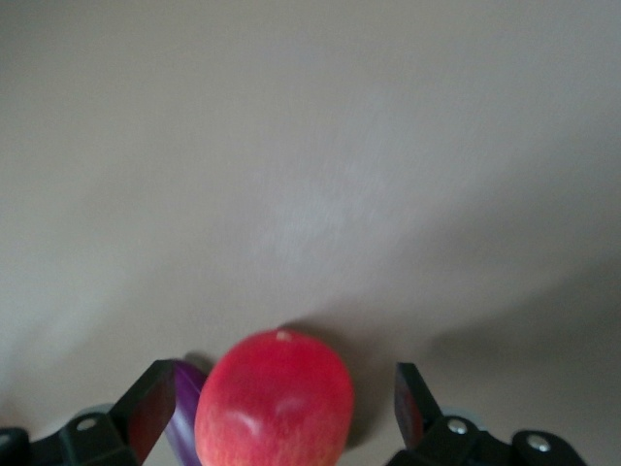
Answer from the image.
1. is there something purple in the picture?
yes, a purple object is partly visible near the bottom.
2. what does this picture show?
it shows a red fruit and a purple object on a pale surface, with a black gripper's fingers on either side.
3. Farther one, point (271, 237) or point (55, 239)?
point (55, 239)
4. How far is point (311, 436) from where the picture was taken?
15.5 centimetres
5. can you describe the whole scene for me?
a shiny red fruit sits on a plain, pale surface between two black gripper fingers. a smooth purple object is partly hidden behind it on the left. the rest of the surface is empty, with some soft shadows on the right.
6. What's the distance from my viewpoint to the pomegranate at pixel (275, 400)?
15.6 centimetres
